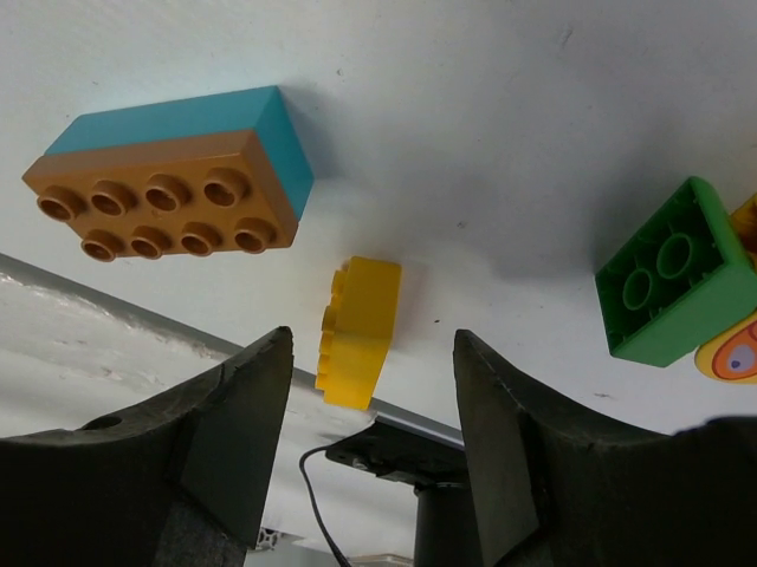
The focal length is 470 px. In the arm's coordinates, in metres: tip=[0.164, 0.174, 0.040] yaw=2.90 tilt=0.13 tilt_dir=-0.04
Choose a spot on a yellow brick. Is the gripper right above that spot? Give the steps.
Yellow brick: pixel (358, 331)
Spot straight below the gripper: (375, 315)
Gap right in the picture ≈ -0.006 m
Gap up in the picture ≈ -0.002 m
Picture right, in the arm's axes = (cos(yaw), sin(yaw)) = (cos(2.90), sin(2.90)) = (-0.971, 0.239)
Picture up, in the arm's axes = (-sin(yaw), cos(yaw)) = (-0.239, -0.971)
Move = gap right · picture right + gap up · picture up = -0.006 · (-0.971, 0.239) + (-0.002) · (-0.239, -0.971) = (0.006, 0.001) m
Goal = tip + move = (0.164, 0.174) + (0.006, 0.001) = (0.170, 0.175) m
Distance to move = √(0.006² + 0.001²) = 0.006 m
Lined up (within 0.02 m)? 0.006 < 0.02, so yes
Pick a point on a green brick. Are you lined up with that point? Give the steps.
Green brick: pixel (673, 289)
Spot straight below the gripper: (375, 315)
Gap right in the picture ≈ 0.084 m
Gap up in the picture ≈ 0.026 m
Picture right, in the arm's axes = (cos(yaw), sin(yaw)) = (cos(2.90), sin(2.90)) = (-0.971, 0.239)
Picture up, in the arm's axes = (-sin(yaw), cos(yaw)) = (-0.239, -0.971)
Move = gap right · picture right + gap up · picture up = 0.084 · (-0.971, 0.239) + 0.026 · (-0.239, -0.971) = (-0.088, -0.005) m
Goal = tip + move = (0.164, 0.174) + (-0.088, -0.005) = (0.076, 0.169) m
Distance to move = √((-0.088)² + (-0.005)²) = 0.088 m
Lined up (within 0.02 m)? 0.088 ≥ 0.02, so no
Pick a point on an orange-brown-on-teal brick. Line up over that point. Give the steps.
Orange-brown-on-teal brick: pixel (172, 177)
Spot straight below the gripper: (375, 315)
Gap right in the picture ≈ -0.047 m
Gap up in the picture ≈ 0.058 m
Picture right, in the arm's axes = (cos(yaw), sin(yaw)) = (cos(2.90), sin(2.90)) = (-0.971, 0.239)
Picture up, in the arm's axes = (-sin(yaw), cos(yaw)) = (-0.239, -0.971)
Move = gap right · picture right + gap up · picture up = -0.047 · (-0.971, 0.239) + 0.058 · (-0.239, -0.971) = (0.032, -0.068) m
Goal = tip + move = (0.164, 0.174) + (0.032, -0.068) = (0.196, 0.106) m
Distance to move = √(0.032² + (-0.068)²) = 0.075 m
Lined up before the move (within 0.02 m)? 0.075 ≥ 0.02, so no
